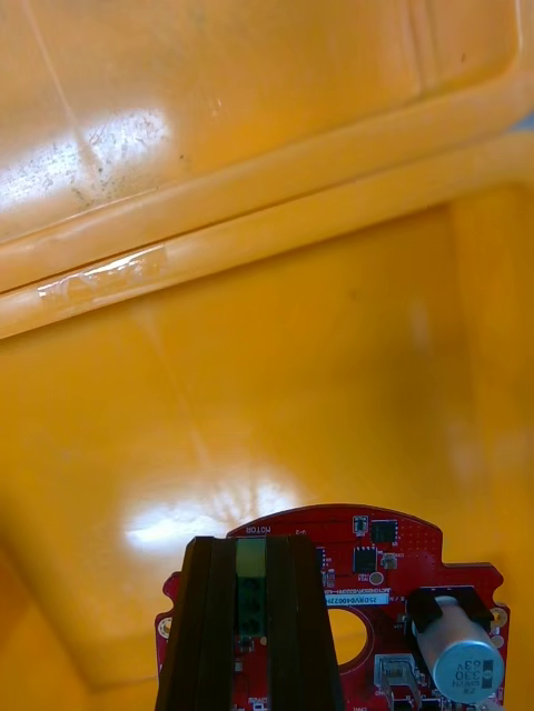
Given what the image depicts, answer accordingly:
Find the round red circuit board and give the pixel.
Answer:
[368, 554]

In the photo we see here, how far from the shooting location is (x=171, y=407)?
0.238m

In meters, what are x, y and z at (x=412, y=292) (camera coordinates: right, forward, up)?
(0.077, 0.215, 0.026)

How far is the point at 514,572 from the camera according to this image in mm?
267

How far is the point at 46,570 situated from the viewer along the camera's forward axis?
0.281 meters

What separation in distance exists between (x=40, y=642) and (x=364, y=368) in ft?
0.919

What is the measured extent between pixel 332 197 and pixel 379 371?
0.116m

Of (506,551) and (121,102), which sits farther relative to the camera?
(506,551)

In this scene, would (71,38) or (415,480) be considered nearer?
(71,38)

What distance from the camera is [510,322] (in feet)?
0.616

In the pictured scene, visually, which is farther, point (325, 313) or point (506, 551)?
point (506, 551)

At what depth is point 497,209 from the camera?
160mm

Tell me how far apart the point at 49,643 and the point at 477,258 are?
355 millimetres

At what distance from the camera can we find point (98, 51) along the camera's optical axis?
0.600 ft

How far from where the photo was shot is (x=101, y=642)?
0.994ft

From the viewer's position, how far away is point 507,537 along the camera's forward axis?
10.37 inches

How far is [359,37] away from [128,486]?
0.833 ft

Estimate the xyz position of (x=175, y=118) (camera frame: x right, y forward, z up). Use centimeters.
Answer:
(-3.6, 19.1, 10.0)
